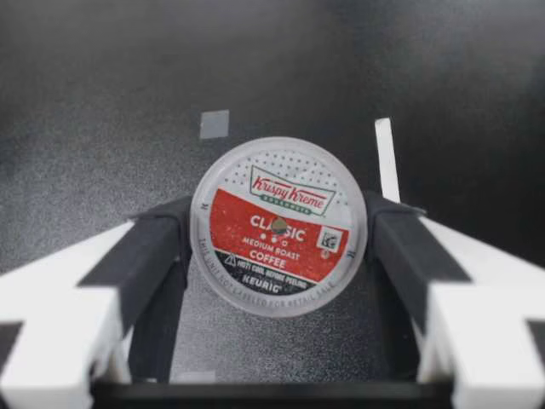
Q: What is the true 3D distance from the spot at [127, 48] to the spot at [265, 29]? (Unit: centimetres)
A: 10.2 cm
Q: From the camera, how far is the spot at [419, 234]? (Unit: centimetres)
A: 9.1 cm
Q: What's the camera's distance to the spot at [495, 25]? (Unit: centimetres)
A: 34.8 cm
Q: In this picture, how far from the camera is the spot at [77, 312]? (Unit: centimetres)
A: 6.5 cm
